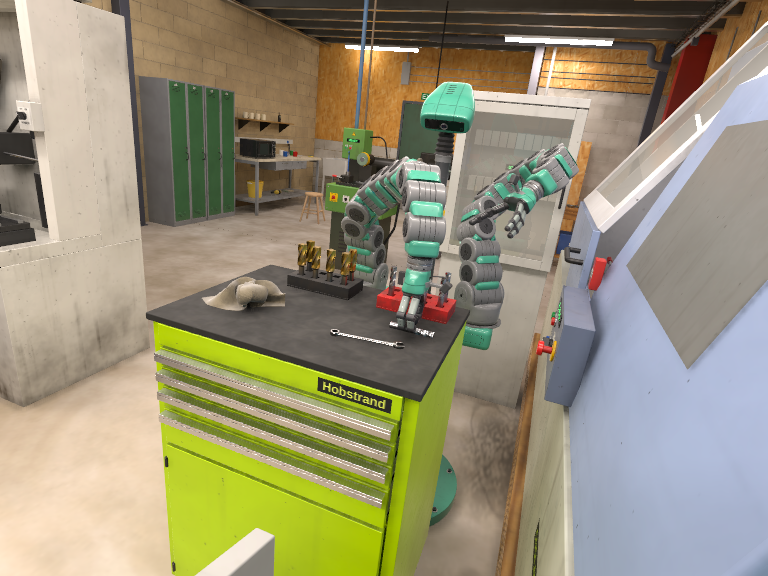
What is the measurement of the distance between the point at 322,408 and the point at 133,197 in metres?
2.203

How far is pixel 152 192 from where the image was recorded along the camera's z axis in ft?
19.066

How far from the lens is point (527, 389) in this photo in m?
2.416

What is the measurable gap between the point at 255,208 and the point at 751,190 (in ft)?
22.899

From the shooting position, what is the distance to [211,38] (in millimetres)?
6320

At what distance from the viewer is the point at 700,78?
5.512m

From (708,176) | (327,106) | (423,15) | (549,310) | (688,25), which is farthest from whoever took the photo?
(327,106)

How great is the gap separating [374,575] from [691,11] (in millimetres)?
6233

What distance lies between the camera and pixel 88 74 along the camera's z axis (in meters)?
2.125

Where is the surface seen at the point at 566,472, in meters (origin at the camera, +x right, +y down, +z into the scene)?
(0.368, 0.372, 0.890)

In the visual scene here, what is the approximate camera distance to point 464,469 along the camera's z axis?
208.8 cm

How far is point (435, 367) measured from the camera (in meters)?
0.916

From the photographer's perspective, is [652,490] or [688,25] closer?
[652,490]

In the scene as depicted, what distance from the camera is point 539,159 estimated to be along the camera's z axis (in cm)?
141.1

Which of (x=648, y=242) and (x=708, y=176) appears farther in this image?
(x=648, y=242)

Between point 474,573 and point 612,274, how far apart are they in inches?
46.12

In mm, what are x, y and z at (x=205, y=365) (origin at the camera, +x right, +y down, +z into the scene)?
(-398, 173, 984)

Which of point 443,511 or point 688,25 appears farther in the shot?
point 688,25

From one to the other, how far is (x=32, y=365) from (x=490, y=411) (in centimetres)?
240.4

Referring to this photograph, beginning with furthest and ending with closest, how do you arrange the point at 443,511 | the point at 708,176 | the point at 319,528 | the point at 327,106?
the point at 327,106 → the point at 443,511 → the point at 319,528 → the point at 708,176

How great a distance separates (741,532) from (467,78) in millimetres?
8813

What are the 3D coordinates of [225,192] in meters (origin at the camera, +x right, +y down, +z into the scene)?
(-2.372, -1.429, 6.604)

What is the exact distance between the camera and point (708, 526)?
15.88 inches
